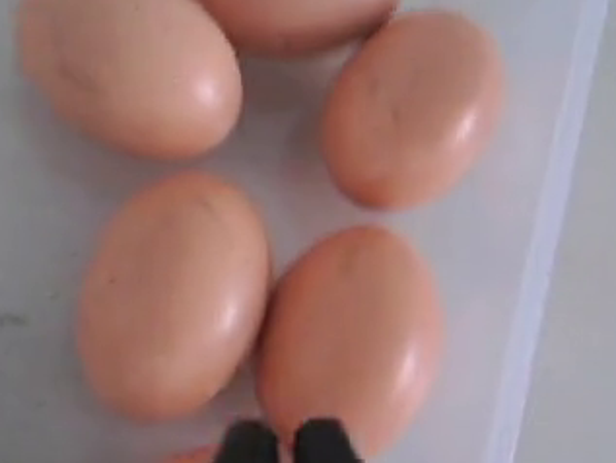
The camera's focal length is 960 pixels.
> Say how much deeper the spot at pixel <494, 331> sits than the spot at pixel <142, 409>. In cm, please. Reply in plain English.
The spot at pixel <494, 331> is farther from the camera than the spot at pixel <142, 409> by 7.1 cm.
> Check if the spot at pixel <232, 255> is closer to camera than the spot at pixel <53, 246>. True or false?
True.
> Taking depth into account, what's the distance between the spot at pixel <232, 255> and the spot at pixel <494, 331>, in cm? Reply in plain English.
The real-world distance between the spot at pixel <232, 255> and the spot at pixel <494, 331> is approximately 9.2 cm.
> Between the spot at pixel <53, 246> and the spot at pixel <370, 448>, what's the distance, in cm? Reply in plain English.
Going straight from the spot at pixel <53, 246> to the spot at pixel <370, 448> covers 9.5 cm.
> If I'm looking through this camera, how far away is the spot at pixel <30, 407>, in cm? Reply in plain English.
From the look of it, the spot at pixel <30, 407> is 22.9 cm from the camera.
> depth of the spot at pixel <146, 117>
In cm, please. Reply in plain English.
From the look of it, the spot at pixel <146, 117> is 21.4 cm from the camera.
> What's the distance from my viewpoint to the spot at pixel <370, 448>, in cm? Reply in plain English.
The distance from the camera to the spot at pixel <370, 448> is 21.0 cm.
